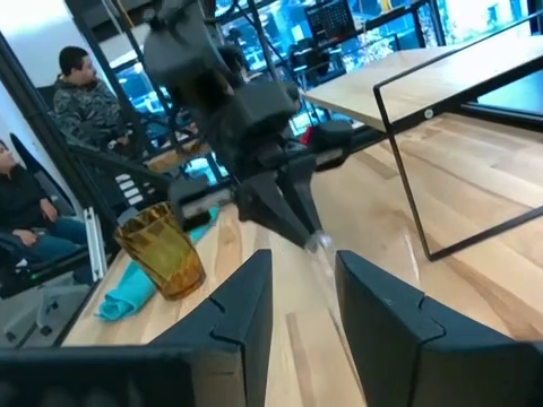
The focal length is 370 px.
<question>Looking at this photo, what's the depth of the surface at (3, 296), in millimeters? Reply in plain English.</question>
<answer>The surface at (3, 296) is at a depth of 775 millimeters.</answer>
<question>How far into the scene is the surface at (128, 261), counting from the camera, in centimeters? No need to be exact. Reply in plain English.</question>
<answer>In this image, the depth of the surface at (128, 261) is roughly 69 centimeters.</answer>
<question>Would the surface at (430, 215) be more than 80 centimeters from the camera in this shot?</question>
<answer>No</answer>
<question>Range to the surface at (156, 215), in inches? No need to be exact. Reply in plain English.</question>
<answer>The distance from the camera to the surface at (156, 215) is 20 inches.</answer>
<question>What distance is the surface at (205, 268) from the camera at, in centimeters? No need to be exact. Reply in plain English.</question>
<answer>The surface at (205, 268) appears at a camera distance of 55 centimeters.</answer>
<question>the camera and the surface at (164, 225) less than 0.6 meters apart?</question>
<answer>Yes</answer>
